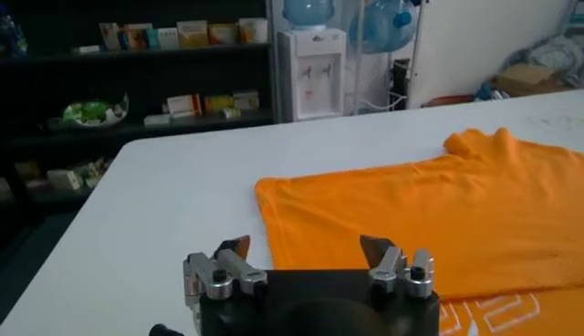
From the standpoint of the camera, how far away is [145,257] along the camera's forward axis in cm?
33.6

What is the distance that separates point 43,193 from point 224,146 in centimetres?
170.7

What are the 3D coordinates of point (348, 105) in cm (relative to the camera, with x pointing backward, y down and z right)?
(-200.2, -43.5, 35.6)

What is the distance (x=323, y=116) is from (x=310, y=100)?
4.49 inches

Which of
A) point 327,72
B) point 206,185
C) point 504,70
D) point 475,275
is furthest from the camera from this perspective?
point 504,70

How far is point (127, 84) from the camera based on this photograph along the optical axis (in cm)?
171.0

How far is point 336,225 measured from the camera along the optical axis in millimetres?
369

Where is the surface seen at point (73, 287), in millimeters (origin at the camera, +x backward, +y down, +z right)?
(-304, 119, -227)

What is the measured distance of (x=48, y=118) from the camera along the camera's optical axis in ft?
5.228

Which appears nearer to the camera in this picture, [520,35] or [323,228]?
[323,228]

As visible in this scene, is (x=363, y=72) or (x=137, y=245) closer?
(x=137, y=245)

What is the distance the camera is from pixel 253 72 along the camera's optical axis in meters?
1.825

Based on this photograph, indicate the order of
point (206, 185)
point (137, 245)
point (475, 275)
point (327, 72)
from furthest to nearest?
point (327, 72)
point (206, 185)
point (137, 245)
point (475, 275)

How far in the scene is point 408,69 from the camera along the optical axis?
1.856 meters

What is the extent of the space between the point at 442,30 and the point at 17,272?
2.753 metres

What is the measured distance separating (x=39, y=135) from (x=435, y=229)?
1.903 m

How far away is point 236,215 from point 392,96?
74.95 inches

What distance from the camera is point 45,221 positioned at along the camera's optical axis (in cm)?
166.6

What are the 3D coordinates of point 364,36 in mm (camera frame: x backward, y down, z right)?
(-1602, -717, 374)

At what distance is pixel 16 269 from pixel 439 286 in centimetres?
183.6

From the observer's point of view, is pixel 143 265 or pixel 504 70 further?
pixel 504 70

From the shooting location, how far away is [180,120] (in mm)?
1680

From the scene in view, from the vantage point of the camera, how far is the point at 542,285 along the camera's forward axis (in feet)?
0.926
